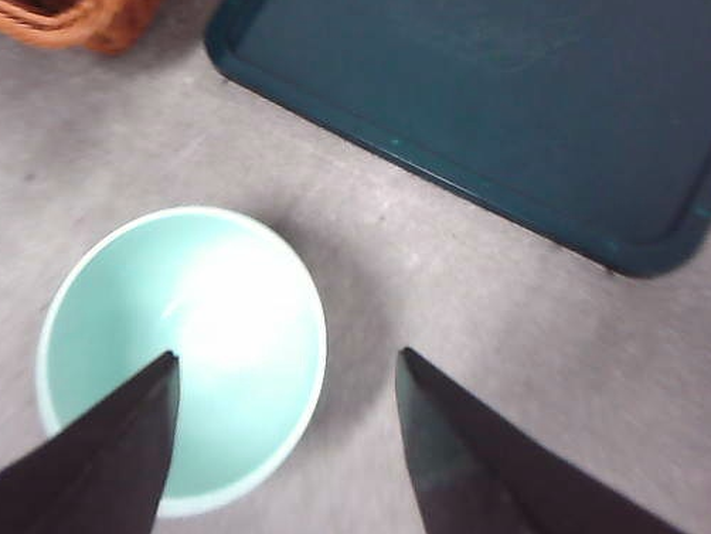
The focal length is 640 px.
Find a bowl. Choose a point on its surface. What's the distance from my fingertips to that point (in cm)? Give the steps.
Where the fingertips would meet: pixel (289, 371), depth ≈ 12.3 cm
Bowl: pixel (203, 283), depth ≈ 31.7 cm
Ahead = object depth − fingertip depth = 31.7 − 12.3 = 19.4 cm
Right of the fingertips ≈ -4.1 cm
Down from the fingertips ≈ 0.3 cm
Total distance = √(ahead² + right² + down²) = √(19.4² + (-4.1)² + 0.3²) = 19.8 cm
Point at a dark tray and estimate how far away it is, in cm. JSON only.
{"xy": [526, 53], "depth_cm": 32.2}
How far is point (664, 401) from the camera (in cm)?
26.5
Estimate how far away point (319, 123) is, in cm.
33.3
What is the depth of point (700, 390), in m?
0.264
